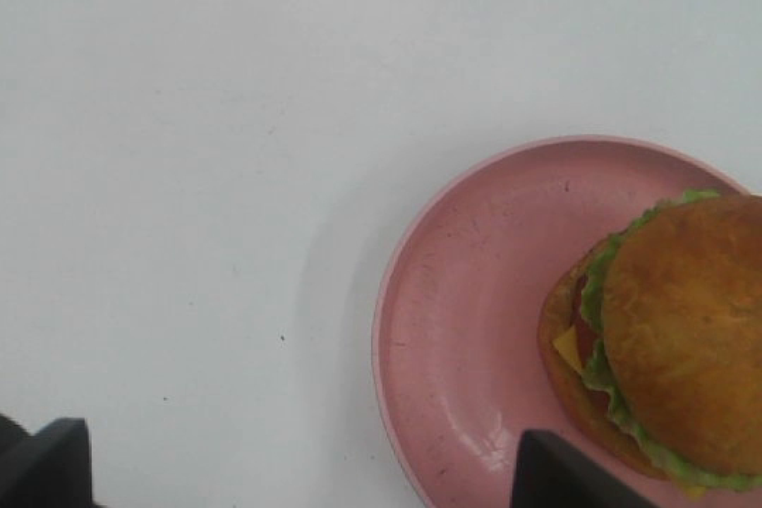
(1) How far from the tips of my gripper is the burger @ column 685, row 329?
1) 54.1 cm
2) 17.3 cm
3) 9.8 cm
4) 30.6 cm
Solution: 2
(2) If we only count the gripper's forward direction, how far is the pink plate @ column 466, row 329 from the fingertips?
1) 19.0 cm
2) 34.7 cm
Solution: 1
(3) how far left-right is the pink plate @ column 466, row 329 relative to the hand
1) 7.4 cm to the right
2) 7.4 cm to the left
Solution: 1
